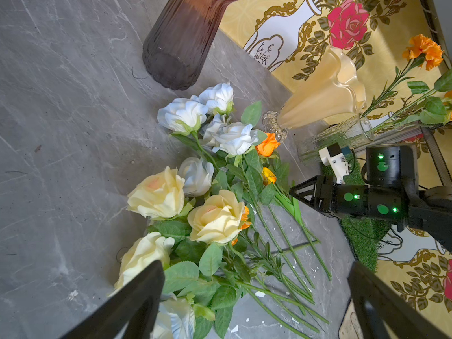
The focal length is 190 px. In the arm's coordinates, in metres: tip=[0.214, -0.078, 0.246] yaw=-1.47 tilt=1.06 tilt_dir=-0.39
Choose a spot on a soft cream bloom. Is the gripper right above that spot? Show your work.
Soft cream bloom: at (213, 219)
Spot straight below the gripper: (143, 259)
Error right in the picture ≈ 0.051 m
Error up in the picture ≈ 0.044 m
Picture right, in the arm's axes = (cos(yaw), sin(yaw)) = (cos(-1.47), sin(-1.47)) = (0.101, -0.995)
Picture up, in the arm's axes = (-sin(yaw), cos(yaw)) = (0.995, 0.101)
Move = error right × picture right + error up × picture up = 0.051 × (0.101, -0.995) + 0.044 × (0.995, 0.101) = (0.049, -0.046) m
New position = tip + move = (0.214, -0.078) + (0.049, -0.046) = (0.263, -0.124) m
Length of the move = √(0.049² + (-0.046)²) = 0.067 m
Lined up (within 0.02 m)? 0.067 ≥ 0.02, so no
